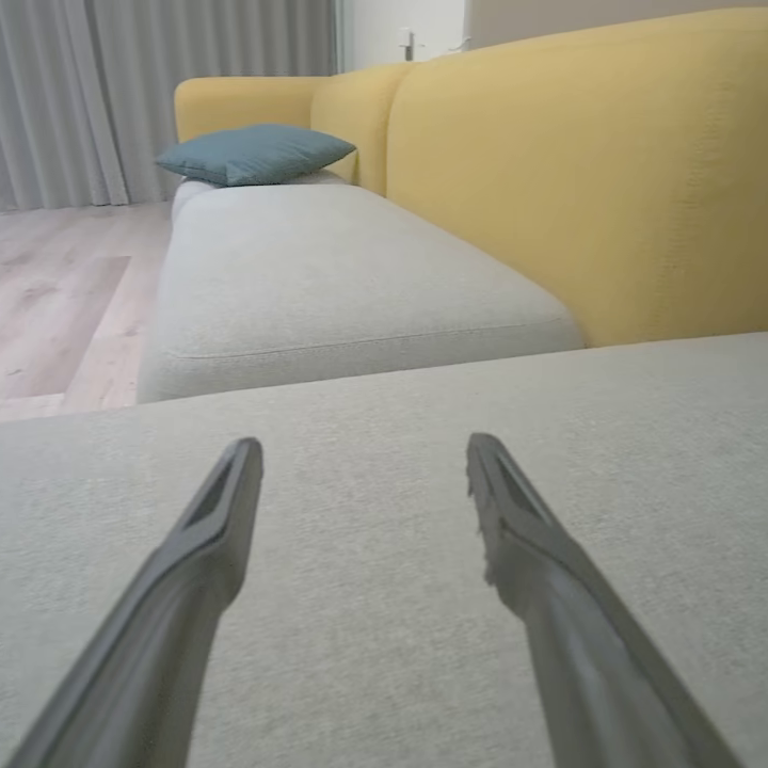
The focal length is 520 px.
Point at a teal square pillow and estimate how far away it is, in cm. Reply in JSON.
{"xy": [269, 153], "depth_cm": 155.0}
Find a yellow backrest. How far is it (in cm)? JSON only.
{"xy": [648, 153], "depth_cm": 58.9}
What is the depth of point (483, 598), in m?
0.228
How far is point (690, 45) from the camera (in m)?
0.551
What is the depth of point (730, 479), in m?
0.293
